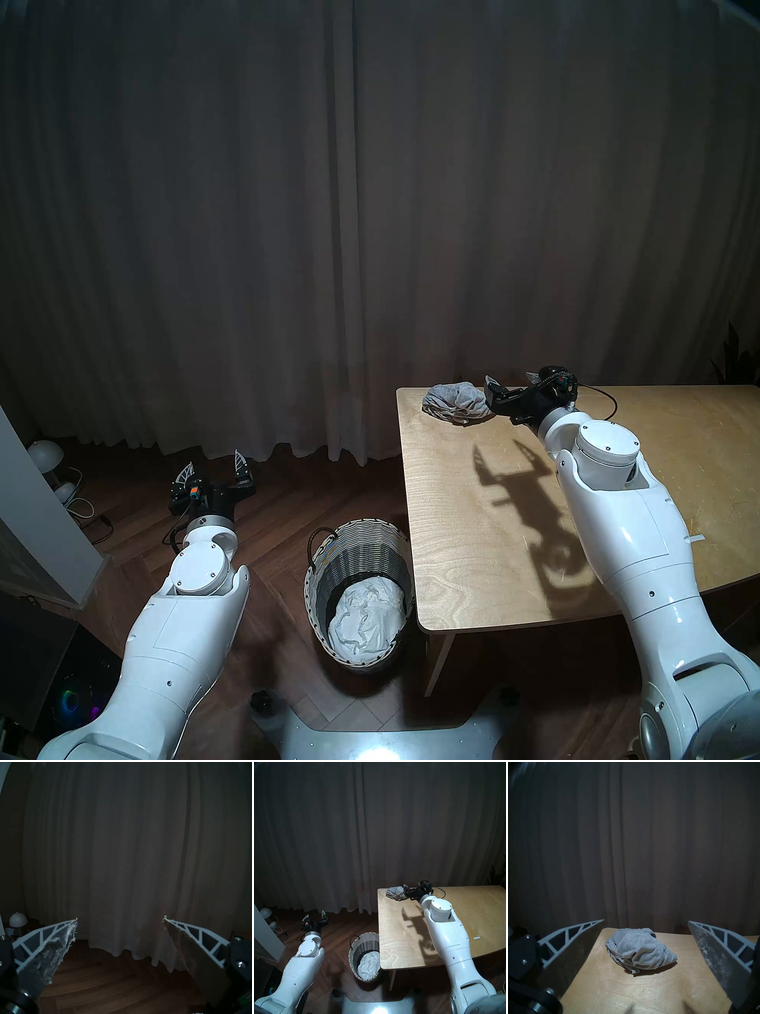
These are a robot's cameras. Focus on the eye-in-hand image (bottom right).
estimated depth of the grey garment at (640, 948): 9.2 inches
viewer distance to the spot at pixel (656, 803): 29.4 inches
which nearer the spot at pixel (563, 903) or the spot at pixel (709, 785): The spot at pixel (709, 785)
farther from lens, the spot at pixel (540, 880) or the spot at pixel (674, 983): The spot at pixel (540, 880)
